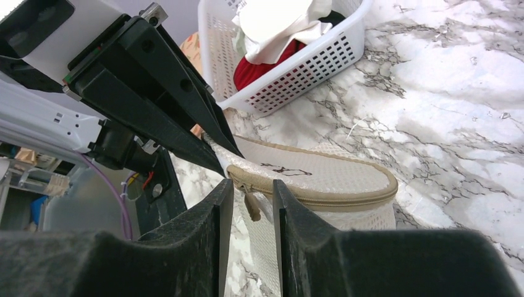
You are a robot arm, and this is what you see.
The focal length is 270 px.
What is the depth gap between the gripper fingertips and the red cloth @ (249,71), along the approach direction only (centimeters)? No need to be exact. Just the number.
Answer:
30
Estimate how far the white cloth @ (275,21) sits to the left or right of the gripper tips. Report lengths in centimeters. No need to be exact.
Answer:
right by 3
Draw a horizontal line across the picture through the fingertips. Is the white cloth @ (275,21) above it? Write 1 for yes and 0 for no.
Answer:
1
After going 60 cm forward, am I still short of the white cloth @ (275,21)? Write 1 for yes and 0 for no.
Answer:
0
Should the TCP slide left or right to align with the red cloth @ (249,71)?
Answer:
left
